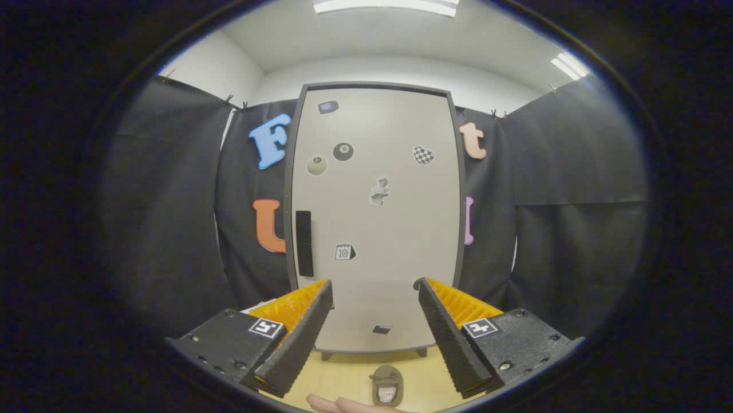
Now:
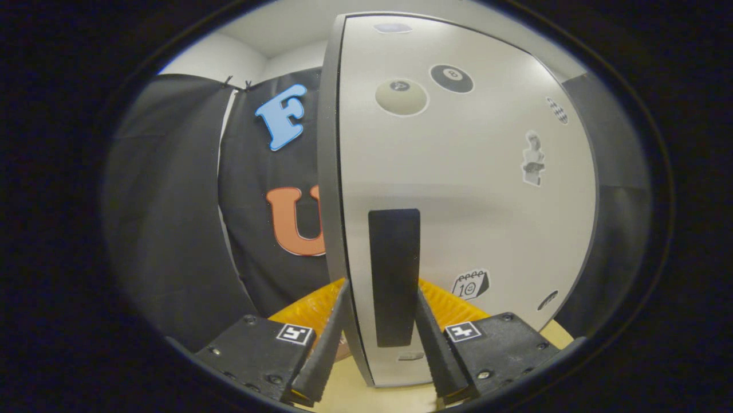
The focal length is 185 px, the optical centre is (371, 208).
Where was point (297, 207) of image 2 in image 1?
[275, 215]
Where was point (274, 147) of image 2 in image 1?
[261, 166]
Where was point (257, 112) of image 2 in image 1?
[251, 134]
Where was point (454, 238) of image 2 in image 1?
[333, 231]
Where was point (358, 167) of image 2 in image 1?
[295, 199]
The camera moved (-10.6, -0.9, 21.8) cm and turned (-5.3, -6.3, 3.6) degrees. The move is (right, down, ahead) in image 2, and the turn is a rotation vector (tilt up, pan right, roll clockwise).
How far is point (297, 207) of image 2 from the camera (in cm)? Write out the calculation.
In image 1: (275, 215)
Lens distortion: too large to triangulate
Depth ≈ 63.8 cm
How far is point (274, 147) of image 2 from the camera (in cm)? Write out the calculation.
In image 1: (261, 166)
Lens distortion: too large to triangulate
Depth ≈ 63.6 cm
